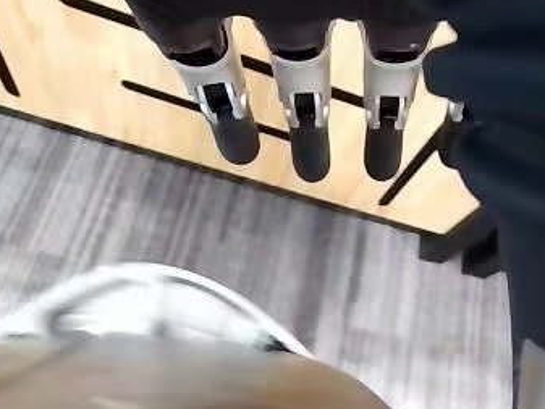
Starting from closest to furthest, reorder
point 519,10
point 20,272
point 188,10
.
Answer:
point 519,10
point 188,10
point 20,272

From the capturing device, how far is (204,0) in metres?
0.104

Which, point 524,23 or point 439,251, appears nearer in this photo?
point 524,23

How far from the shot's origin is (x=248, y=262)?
0.694 metres

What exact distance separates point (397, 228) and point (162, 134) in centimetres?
36.6

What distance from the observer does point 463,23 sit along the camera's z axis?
0.066 meters

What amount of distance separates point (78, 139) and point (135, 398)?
62.1 cm

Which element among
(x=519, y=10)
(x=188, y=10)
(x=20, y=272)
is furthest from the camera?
(x=20, y=272)

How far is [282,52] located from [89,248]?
0.572 metres

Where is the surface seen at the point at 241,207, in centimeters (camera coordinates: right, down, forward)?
(-4.1, 0.7, 72.9)

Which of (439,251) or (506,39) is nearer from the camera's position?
(506,39)

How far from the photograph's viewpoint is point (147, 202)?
708 millimetres

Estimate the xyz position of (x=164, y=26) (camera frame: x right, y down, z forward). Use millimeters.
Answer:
(-21, -36, 116)

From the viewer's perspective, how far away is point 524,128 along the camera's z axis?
6.4cm

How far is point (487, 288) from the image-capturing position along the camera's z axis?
29.35 inches

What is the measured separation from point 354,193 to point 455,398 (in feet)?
1.108

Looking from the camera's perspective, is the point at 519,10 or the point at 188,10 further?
the point at 188,10

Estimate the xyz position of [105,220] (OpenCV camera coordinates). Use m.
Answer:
(-0.210, 0.026, 0.688)

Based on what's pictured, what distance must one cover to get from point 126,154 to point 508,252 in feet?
2.298

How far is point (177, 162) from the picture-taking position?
29.01 inches

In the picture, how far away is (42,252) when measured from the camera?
659 millimetres

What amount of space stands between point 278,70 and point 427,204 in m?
0.507

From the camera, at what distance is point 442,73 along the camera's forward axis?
0.241ft
